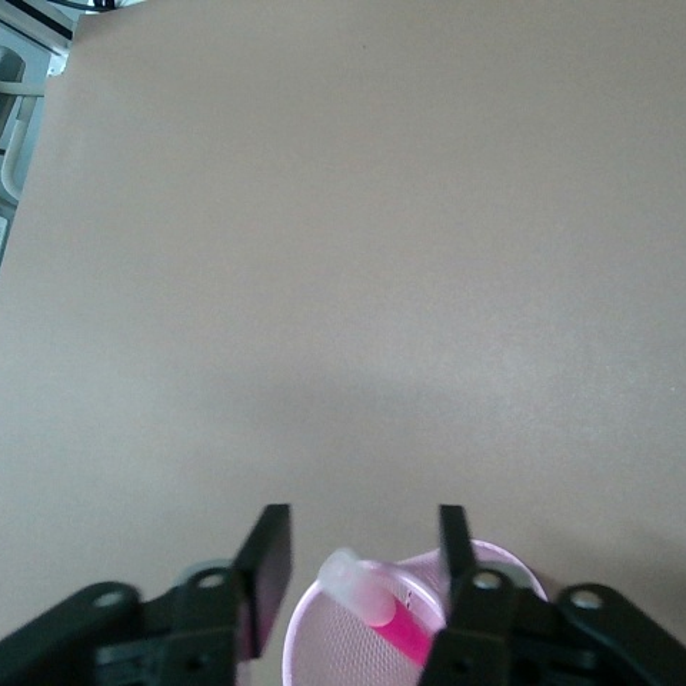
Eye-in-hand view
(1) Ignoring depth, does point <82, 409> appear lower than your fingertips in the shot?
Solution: no
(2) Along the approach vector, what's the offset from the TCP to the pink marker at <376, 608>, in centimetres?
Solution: approx. 4.4 cm
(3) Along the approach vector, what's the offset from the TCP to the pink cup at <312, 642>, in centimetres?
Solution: approx. 7.5 cm
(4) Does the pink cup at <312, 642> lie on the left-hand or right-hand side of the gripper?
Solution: left
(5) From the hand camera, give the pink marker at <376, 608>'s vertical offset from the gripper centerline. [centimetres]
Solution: down 4.1 cm
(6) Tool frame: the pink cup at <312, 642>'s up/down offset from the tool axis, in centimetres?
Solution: down 7.6 cm
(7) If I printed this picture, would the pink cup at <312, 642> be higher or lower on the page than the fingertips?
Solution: lower
